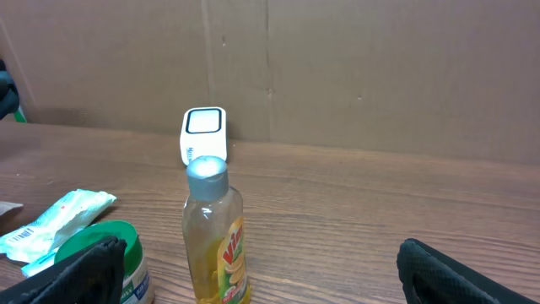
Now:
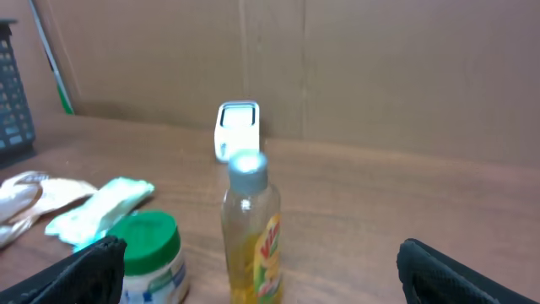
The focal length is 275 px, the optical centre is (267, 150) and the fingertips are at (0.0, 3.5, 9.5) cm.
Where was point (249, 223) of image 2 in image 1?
[211, 229]
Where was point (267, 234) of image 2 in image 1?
[230, 239]
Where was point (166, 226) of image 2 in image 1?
[126, 237]
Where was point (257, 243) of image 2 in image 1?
[220, 249]
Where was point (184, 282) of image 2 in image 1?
[148, 294]
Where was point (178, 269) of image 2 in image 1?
[140, 281]
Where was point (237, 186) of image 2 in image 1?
[197, 192]
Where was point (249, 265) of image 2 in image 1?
[213, 271]
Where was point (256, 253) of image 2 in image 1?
[219, 259]
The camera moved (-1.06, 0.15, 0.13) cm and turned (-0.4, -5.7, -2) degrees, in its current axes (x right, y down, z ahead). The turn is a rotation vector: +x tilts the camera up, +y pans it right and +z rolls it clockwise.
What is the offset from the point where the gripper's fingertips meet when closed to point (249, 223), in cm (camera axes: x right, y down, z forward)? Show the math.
Same point in image 1: (211, 229)
Lens distortion: small
With the camera's turn undone = (211, 229) rotated by (0.4, 5.7, 2) degrees = (236, 224)
Shift in x = 236 - 249 = -13 px
Pixels from centre = 236 - 267 = -31 px
Depth = (focal length * move right - pixels from centre * move ahead) / shift = (275 * (-1.06) - (-31) * 0.13) / (-13) = (-291.5 - (-4.03)) / (-13) = -287.47 / (-13) = 22.1 cm
Right of the camera = (x - centre x) * depth / focal length = (249 - 267) * 22.1 / 275 = -1.4 cm
Down from the camera = (y - centre y) * depth / focal length = (223 - 150) * 22.1 / 275 = 5.9 cm
From the fingertips = (right, down, depth) - fingertips = (-1.4, 5.9, 22.1) - (0.0, 3.5, 9.5) = (-1.4, 2.4, 12.6) cm
If I closed now, would that point be between the fingertips? no
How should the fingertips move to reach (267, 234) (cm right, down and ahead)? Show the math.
Same point in image 1: (230, 239)
Lens distortion: small, but the shift is too small to rely on once the turn is undone
Depth ≈ 22.2 cm
Right of the camera = (x - centre x) * depth / focal length = (267 - 267) * 22.2 / 275 = 0.0 cm
Down from the camera = (y - centre y) * depth / focal length = (234 - 150) * 22.2 / 275 = 6.8 cm
From the fingertips = (right, down, depth) - fingertips = (0.0, 6.8, 22.2) - (0.0, 3.5, 9.5) = (0.0, 3.3, 12.7) cm
If I closed now, would that point be between the fingertips? no
